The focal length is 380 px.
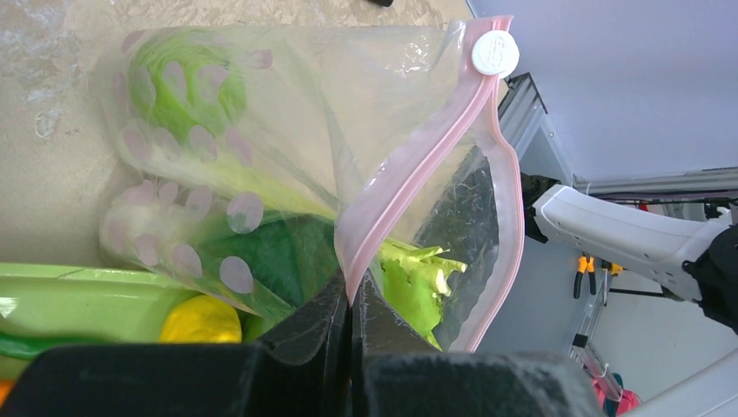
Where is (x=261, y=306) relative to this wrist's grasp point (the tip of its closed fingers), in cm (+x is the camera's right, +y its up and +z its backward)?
(-5.9, -3.2, -7.3)

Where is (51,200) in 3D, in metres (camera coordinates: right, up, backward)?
(-0.263, 0.008, -0.303)

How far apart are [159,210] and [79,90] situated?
0.132 meters

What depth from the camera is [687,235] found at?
1.111ft

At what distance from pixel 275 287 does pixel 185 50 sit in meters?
0.183

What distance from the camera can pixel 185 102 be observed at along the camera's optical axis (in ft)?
0.865

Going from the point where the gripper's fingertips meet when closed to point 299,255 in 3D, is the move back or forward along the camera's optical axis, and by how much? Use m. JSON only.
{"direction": "forward", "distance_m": 0.061}

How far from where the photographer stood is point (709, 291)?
0.310 metres

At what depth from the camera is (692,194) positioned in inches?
27.23

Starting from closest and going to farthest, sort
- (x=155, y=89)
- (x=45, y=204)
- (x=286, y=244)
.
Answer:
1. (x=286, y=244)
2. (x=155, y=89)
3. (x=45, y=204)

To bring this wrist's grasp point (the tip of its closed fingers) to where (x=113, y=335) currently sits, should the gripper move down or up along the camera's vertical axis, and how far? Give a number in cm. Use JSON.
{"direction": "down", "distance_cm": 8.5}

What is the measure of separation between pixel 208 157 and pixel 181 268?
7.8 cm

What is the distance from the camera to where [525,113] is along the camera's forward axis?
72.7cm

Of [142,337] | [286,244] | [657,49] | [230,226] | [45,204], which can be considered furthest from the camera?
[657,49]

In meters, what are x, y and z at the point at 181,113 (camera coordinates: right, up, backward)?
(-0.138, 0.070, -0.268)

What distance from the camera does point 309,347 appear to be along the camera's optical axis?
0.074m

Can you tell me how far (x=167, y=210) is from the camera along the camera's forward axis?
28.5 cm

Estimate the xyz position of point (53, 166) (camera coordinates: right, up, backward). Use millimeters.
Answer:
(-262, 36, -304)

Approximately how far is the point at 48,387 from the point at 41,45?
0.388 m

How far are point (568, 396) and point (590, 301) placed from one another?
1013 millimetres

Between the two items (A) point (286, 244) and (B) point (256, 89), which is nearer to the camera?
(A) point (286, 244)

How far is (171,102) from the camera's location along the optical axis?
27.1 cm

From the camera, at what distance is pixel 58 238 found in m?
0.306

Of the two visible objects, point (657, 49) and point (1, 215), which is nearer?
point (1, 215)

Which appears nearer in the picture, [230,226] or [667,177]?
[230,226]

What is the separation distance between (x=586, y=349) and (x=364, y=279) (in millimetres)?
922

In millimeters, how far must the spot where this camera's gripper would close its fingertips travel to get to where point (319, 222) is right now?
64
